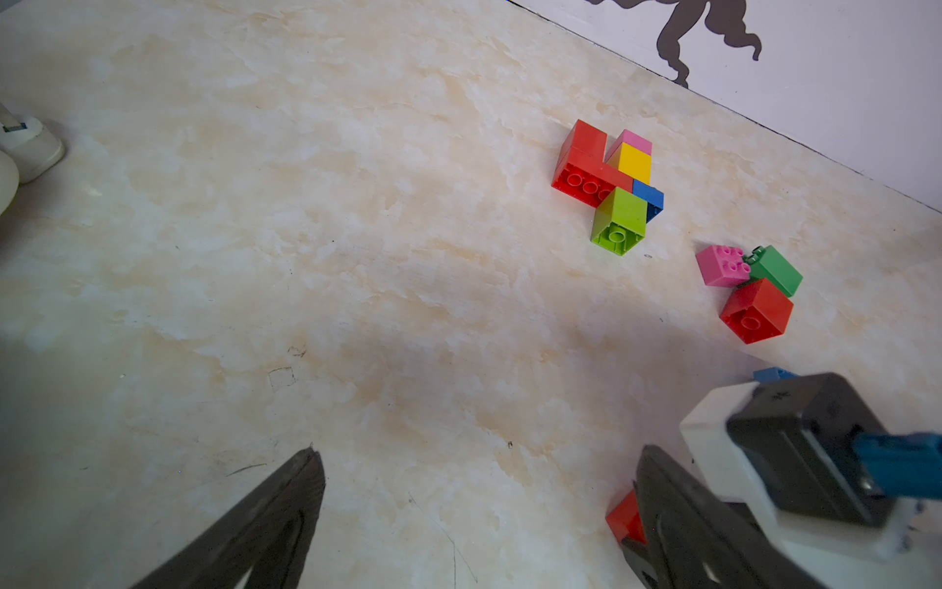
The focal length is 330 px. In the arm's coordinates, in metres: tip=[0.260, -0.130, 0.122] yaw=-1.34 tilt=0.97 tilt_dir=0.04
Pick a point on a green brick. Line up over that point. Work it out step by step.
Green brick: pixel (776, 271)
Spot straight below the gripper: (423, 466)
Offset right in the image: about 0.305 m
Offset up in the image: about 0.145 m
Image right, in the arm's axes = (cos(yaw), sin(yaw)) = (cos(-1.34), sin(-1.34)) = (0.229, -0.973)
Image up, in the arm's axes = (-sin(yaw), cos(yaw)) = (0.973, 0.229)
Move = offset right * image right + offset up * image up = 0.305 * (0.229, -0.973) + 0.145 * (0.973, 0.229) = (0.211, -0.264) m
Target = tip + move = (0.260, -0.130) + (0.211, -0.264) = (0.471, -0.394) m
Length of the move = sqrt(0.211^2 + (-0.264)^2) = 0.338 m
Lined up to begin with (within 0.02 m)? 0.338 >= 0.02, so no
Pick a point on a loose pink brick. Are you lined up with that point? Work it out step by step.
Loose pink brick: pixel (722, 266)
Spot straight below the gripper: (423, 466)
Offset right in the image: about 0.259 m
Offset up in the image: about 0.150 m
Image right, in the arm's axes = (cos(yaw), sin(yaw)) = (cos(-1.34), sin(-1.34)) = (0.229, -0.973)
Image up, in the arm's axes = (-sin(yaw), cos(yaw)) = (0.973, 0.229)
Move = offset right * image right + offset up * image up = 0.259 * (0.229, -0.973) + 0.150 * (0.973, 0.229) = (0.205, -0.218) m
Target = tip + move = (0.260, -0.130) + (0.205, -0.218) = (0.465, -0.348) m
Length of the move = sqrt(0.205^2 + (-0.218)^2) = 0.299 m
Lined up (within 0.02 m)? 0.299 >= 0.02, so no
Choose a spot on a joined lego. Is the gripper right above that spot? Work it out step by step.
Joined lego: pixel (609, 177)
Spot straight below the gripper: (423, 466)
Offset right in the image: about 0.144 m
Offset up in the image: about 0.209 m
Image right, in the arm's axes = (cos(yaw), sin(yaw)) = (cos(-1.34), sin(-1.34)) = (0.229, -0.973)
Image up, in the arm's axes = (-sin(yaw), cos(yaw)) = (0.973, 0.229)
Move = offset right * image right + offset up * image up = 0.144 * (0.229, -0.973) + 0.209 * (0.973, 0.229) = (0.236, -0.092) m
Target = tip + move = (0.260, -0.130) + (0.236, -0.092) = (0.496, -0.222) m
Length of the move = sqrt(0.236^2 + (-0.092)^2) = 0.253 m
Lined up (within 0.02 m)? 0.253 >= 0.02, so no
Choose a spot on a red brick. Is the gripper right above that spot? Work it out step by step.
Red brick: pixel (756, 310)
Spot straight below the gripper: (423, 466)
Offset right in the image: about 0.271 m
Offset up in the image: about 0.108 m
Image right, in the arm's axes = (cos(yaw), sin(yaw)) = (cos(-1.34), sin(-1.34)) = (0.229, -0.973)
Image up, in the arm's axes = (-sin(yaw), cos(yaw)) = (0.973, 0.229)
Move = offset right * image right + offset up * image up = 0.271 * (0.229, -0.973) + 0.108 * (0.973, 0.229) = (0.167, -0.239) m
Target = tip + move = (0.260, -0.130) + (0.167, -0.239) = (0.427, -0.369) m
Length of the move = sqrt(0.167^2 + (-0.239)^2) = 0.292 m
Lined up (within 0.02 m)? 0.292 >= 0.02, so no
